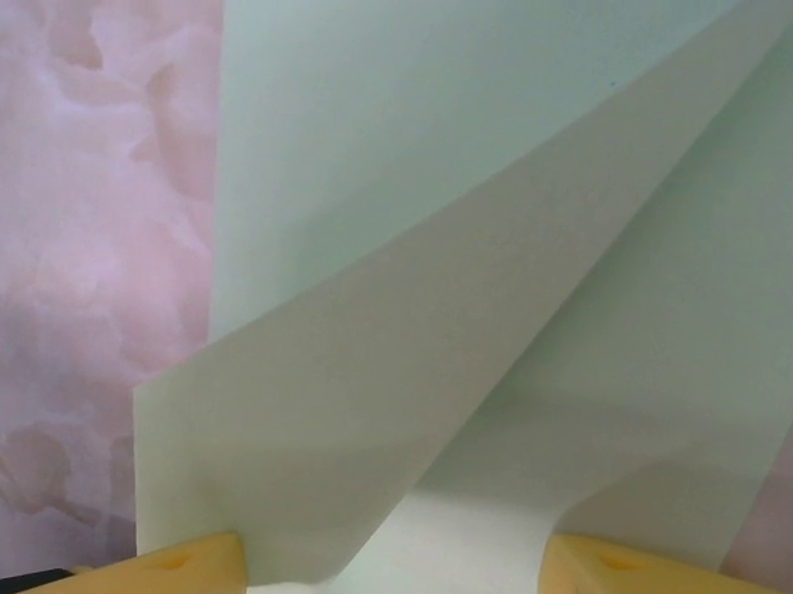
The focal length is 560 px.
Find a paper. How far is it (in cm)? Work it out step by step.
Location: (638, 423)
Opposite edges: (537, 340), (745, 511)
Size in pixels = sqrt((745 - 537)^2 + (511 - 340)^2) = 269 px
Physical size: about 3.6 cm
Depth = focal length * physical size / size in pixels = 560 * 3.6 / 269 = 7.5 cm
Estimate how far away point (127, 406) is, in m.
0.125
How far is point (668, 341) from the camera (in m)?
0.074
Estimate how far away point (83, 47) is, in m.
0.104
